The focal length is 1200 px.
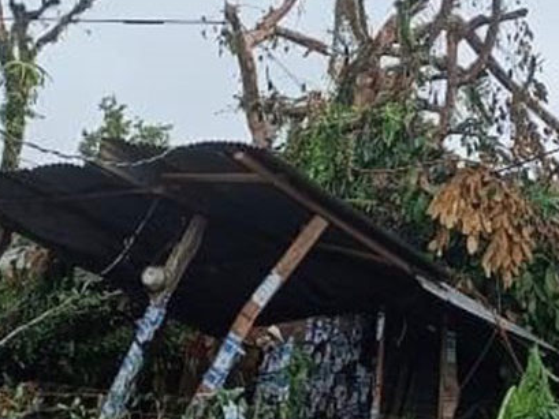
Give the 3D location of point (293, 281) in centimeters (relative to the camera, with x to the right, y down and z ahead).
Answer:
(10, 52, 855)

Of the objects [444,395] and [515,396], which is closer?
[515,396]

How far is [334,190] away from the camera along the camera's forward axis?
9.33 m

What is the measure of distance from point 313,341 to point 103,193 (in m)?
3.02

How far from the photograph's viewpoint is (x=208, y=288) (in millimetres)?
9131

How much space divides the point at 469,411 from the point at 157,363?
2.59 m

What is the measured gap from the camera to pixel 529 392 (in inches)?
251

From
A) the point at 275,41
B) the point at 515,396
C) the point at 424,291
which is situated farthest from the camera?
the point at 275,41

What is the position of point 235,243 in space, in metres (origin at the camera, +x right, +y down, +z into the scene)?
(-0.30, 0.23, 8.09)

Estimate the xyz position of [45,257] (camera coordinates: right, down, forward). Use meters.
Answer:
(-2.01, 0.41, 10.28)

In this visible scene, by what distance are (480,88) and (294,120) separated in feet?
6.16

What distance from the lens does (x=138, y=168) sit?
6896 millimetres

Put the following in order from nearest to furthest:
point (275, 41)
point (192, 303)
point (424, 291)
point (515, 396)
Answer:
1. point (515, 396)
2. point (424, 291)
3. point (192, 303)
4. point (275, 41)

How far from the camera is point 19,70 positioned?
20.0 meters

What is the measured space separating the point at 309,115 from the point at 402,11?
2389mm

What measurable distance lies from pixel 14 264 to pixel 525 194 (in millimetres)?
4787

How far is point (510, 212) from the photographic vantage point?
305 inches

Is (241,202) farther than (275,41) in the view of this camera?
No

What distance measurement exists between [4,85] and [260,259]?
12829 mm

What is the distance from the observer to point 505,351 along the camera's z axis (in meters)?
8.93

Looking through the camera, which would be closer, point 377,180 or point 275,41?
point 377,180

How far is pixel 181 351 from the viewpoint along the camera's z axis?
10.2 m

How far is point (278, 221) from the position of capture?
7.46 meters
